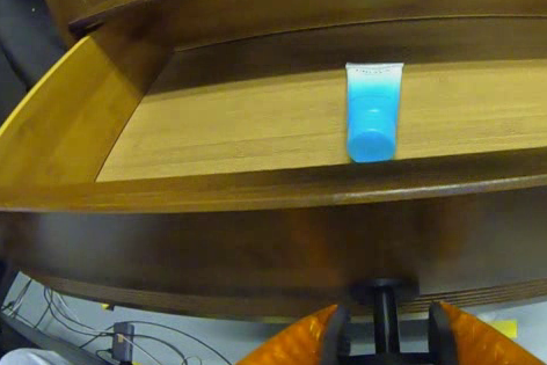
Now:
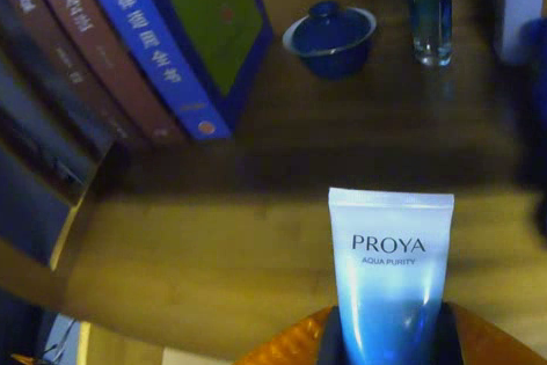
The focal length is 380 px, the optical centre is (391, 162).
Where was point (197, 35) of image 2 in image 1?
out of view
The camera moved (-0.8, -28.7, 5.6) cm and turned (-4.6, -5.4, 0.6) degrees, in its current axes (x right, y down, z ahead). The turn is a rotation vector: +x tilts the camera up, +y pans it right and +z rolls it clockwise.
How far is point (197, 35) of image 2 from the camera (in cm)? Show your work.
Match in image 1: out of view, so can't triangulate
Depth by eye: about 24.1 cm
